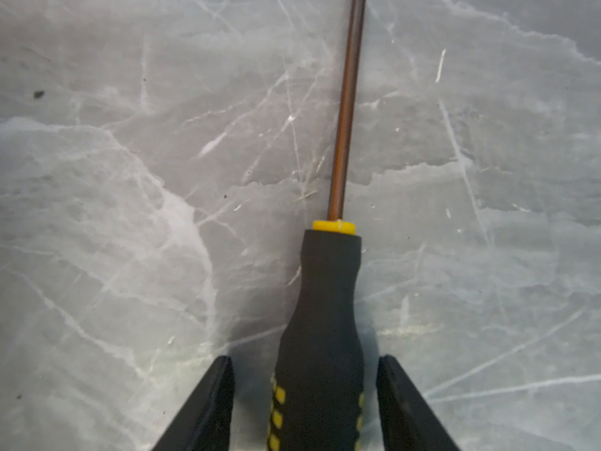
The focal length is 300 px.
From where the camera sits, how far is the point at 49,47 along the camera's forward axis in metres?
0.101

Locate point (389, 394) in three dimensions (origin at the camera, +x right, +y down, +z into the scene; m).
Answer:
(0.025, 0.043, 0.084)

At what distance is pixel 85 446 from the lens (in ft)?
0.341

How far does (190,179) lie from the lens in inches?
4.05

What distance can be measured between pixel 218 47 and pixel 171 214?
57 millimetres

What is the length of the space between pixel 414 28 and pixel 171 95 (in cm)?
9.0

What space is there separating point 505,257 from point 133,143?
5.34 inches

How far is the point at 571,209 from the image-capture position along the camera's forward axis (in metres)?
0.104

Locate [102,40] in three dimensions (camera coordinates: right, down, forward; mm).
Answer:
(-68, -60, 102)

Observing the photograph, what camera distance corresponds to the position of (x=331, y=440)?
0.277ft

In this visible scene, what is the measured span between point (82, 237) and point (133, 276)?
21 mm

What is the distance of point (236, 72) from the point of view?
102 mm

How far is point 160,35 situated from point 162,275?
0.254 ft

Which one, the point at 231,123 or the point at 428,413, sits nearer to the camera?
the point at 428,413

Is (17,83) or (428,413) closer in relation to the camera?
(428,413)

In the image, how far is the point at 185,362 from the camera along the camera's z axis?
0.104 m

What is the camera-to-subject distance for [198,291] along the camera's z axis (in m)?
0.104

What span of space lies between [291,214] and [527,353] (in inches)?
3.76

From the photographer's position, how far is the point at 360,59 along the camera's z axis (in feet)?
0.335

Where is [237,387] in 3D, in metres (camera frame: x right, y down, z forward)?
(-0.021, 0.050, 0.105)

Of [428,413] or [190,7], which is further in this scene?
[190,7]
